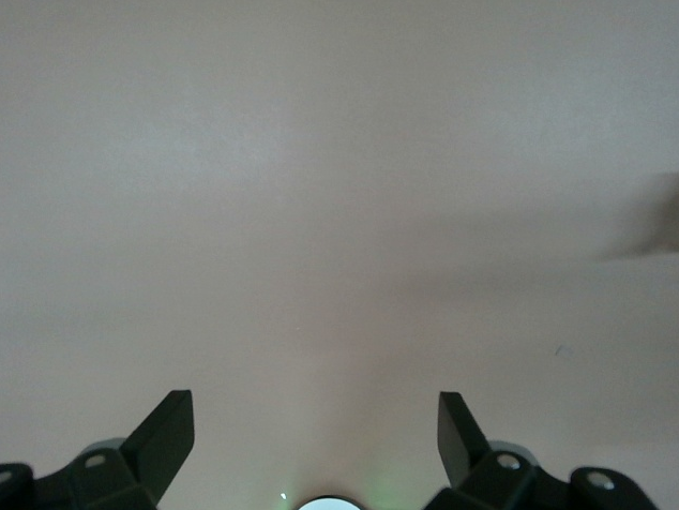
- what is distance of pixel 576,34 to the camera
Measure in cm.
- About 56.3 cm.
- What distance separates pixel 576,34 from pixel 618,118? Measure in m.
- Around 0.130 m.
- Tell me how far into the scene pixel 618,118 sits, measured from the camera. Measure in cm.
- Roughly 58.2 cm from the viewpoint.
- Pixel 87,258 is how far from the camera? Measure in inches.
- About 24.8 in.
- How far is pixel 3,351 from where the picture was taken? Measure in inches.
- 26.0 in, roughly.
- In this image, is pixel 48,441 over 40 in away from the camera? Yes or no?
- No
